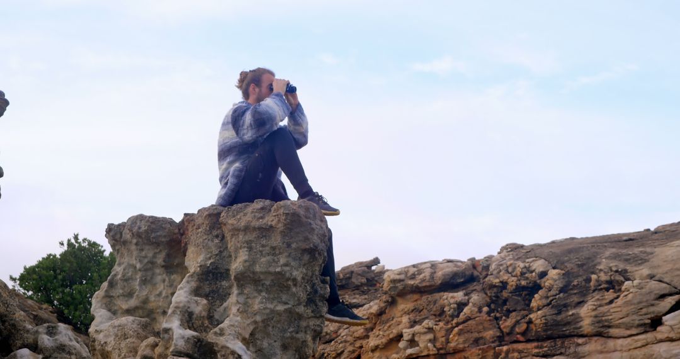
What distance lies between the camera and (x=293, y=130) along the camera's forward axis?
8164 millimetres

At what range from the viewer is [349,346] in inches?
532

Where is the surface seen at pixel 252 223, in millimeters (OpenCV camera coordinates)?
(-781, 392, 7012)

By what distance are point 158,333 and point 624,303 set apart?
674cm

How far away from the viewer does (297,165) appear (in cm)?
764

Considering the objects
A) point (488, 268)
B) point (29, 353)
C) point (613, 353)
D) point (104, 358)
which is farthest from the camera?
point (488, 268)

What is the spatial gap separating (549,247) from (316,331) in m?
6.59

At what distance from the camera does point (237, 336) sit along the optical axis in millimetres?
6723

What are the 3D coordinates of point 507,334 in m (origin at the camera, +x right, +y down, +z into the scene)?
(2.58, 2.38, 12.06)

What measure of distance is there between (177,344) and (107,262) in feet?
35.2

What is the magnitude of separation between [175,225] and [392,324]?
20.0 ft

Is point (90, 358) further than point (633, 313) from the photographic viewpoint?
No

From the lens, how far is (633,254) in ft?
38.0

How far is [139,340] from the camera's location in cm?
720

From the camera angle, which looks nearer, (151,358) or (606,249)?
(151,358)

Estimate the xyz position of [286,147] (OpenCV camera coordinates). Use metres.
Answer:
(-0.52, -0.31, 7.63)

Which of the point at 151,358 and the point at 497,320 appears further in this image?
the point at 497,320

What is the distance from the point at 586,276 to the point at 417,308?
289 centimetres

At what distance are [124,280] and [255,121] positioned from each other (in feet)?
7.24

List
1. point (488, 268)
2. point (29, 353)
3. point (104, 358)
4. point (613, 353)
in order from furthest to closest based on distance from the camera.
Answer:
point (488, 268) → point (613, 353) → point (104, 358) → point (29, 353)

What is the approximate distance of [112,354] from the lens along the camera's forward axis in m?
7.14

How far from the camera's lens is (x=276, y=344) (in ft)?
22.8

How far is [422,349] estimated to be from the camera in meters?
12.5
